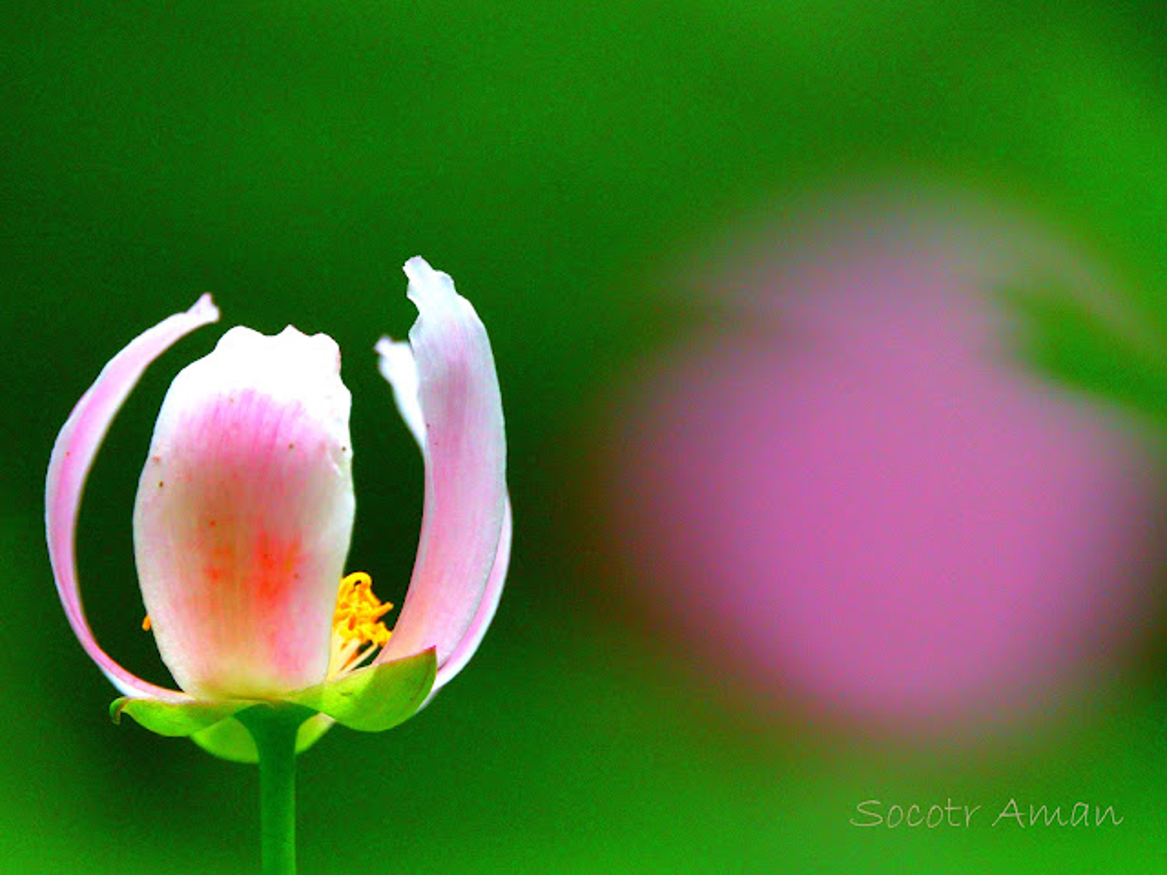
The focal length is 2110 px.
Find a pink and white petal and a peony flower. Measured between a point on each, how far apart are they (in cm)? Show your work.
Pink and white petal: at (451, 469), depth ~ 21.3 cm
Peony flower: at (294, 524), depth ~ 21.0 cm
Gap in the image plane ~ 1.6 cm
Depth gap = 21.3 - 21.0 = 0.3 cm
Total distance = sqrt(gap in the image plane**2 + depth gap**2) = sqrt(1.6**2 + 0.3**2) = 1.6 cm
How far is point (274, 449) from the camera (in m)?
0.210
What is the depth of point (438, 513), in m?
0.215
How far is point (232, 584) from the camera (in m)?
0.211
